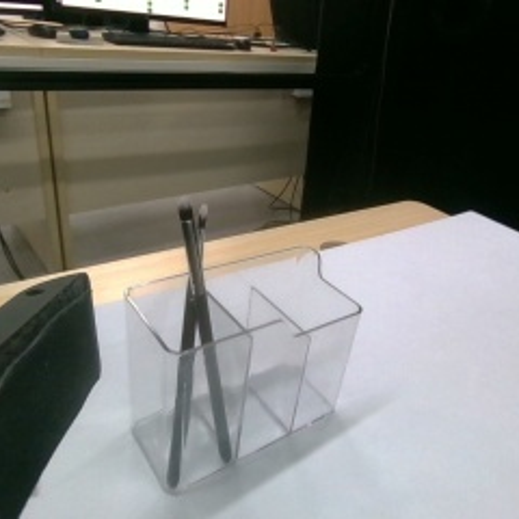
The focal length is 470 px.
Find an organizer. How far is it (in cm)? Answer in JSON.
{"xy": [228, 394], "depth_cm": 24.0}
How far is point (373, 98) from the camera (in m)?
1.472
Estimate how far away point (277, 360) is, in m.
0.252
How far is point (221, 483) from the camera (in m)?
0.266
